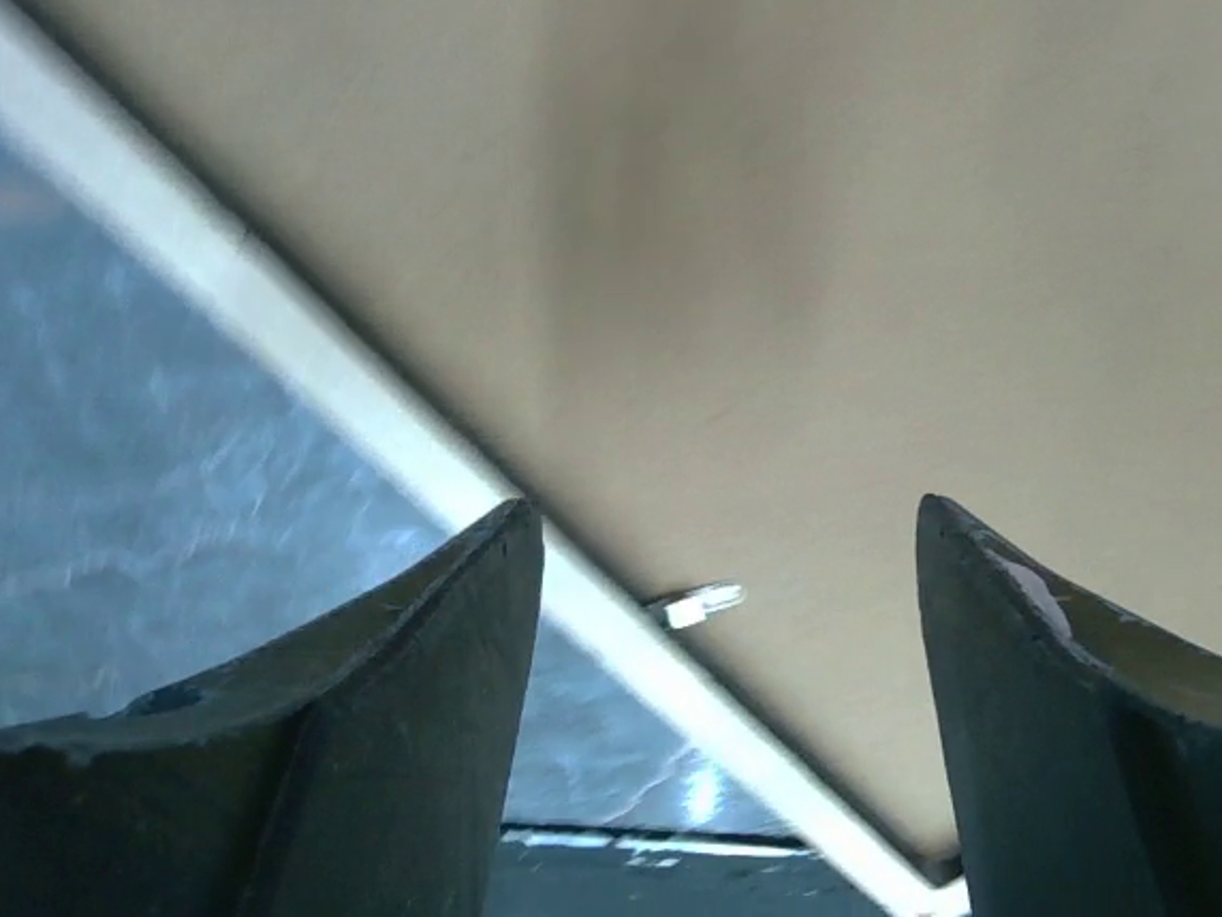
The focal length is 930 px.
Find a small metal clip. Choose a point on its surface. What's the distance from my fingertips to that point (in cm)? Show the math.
Where the fingertips would meet: pixel (724, 522), depth ≈ 14.9 cm
Small metal clip: pixel (680, 608), depth ≈ 22.8 cm
Ahead = object depth - fingertip depth = 22.8 - 14.9 = 7.9 cm
Right of the fingertips ≈ -1.2 cm
Down from the fingertips ≈ 3.1 cm
Distance = √(ahead² + right² + down²) = √(7.9² + (-1.2)² + 3.1²) = 8.6 cm
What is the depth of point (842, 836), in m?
0.263
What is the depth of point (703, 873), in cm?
27.8
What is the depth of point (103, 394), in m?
0.193
